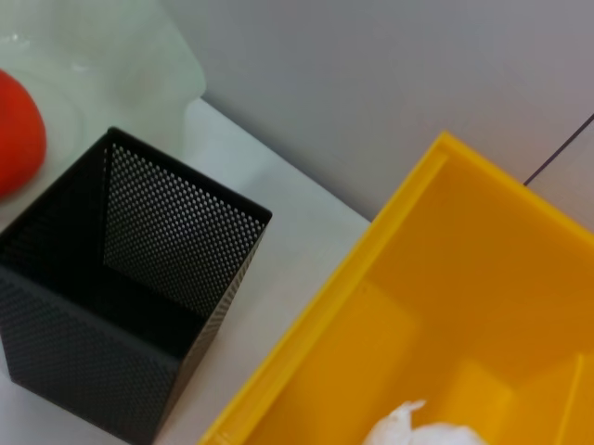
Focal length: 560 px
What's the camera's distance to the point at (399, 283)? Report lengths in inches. Around 13.2 inches
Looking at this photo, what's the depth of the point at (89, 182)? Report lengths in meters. Around 0.218 meters
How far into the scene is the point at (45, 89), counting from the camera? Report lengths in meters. Around 0.355 meters
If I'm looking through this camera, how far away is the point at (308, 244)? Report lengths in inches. Around 13.9 inches
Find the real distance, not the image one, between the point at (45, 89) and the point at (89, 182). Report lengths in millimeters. Around 172 millimeters
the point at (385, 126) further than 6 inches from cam Yes
